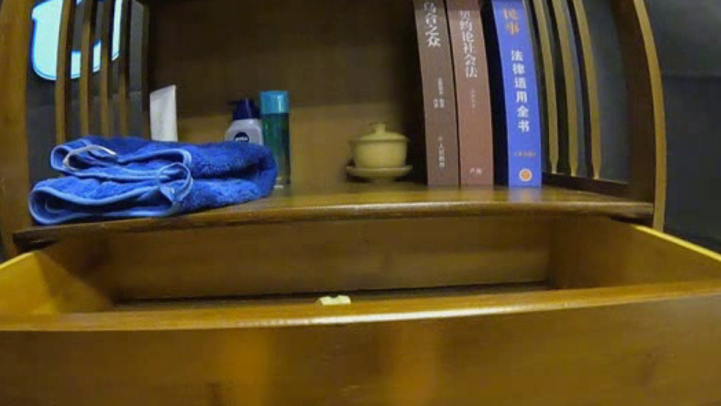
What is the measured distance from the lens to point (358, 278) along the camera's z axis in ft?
1.330

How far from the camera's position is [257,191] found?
410mm

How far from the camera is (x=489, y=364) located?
0.132 m

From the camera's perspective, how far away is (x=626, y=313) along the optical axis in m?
0.135

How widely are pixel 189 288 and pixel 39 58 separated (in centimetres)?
92.9

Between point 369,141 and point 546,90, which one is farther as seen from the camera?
point 369,141

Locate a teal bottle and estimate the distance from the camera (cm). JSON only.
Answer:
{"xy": [275, 131], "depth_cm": 55.9}

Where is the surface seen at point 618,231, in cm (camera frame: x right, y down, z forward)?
(20.0, 1.5, 31.1)

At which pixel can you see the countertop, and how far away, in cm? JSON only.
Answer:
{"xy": [407, 201], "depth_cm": 31.9}

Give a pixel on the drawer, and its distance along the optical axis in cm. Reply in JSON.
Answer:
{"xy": [340, 375], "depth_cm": 12.9}

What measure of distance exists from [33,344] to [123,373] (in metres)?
0.038

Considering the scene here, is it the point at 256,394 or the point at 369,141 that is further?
the point at 369,141

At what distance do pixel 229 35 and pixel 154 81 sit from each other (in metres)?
0.135

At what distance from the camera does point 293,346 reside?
0.128 metres

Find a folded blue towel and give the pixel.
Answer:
(152, 178)

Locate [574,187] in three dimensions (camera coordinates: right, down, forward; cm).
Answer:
(22.6, -2.8, 44.4)

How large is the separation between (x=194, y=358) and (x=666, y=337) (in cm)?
17.2

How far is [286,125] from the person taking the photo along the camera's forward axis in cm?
56.4

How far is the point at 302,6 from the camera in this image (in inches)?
24.45

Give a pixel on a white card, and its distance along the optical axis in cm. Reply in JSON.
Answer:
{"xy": [164, 113], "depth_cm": 55.1}

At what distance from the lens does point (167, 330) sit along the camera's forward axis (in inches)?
4.89

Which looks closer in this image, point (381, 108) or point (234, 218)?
point (234, 218)
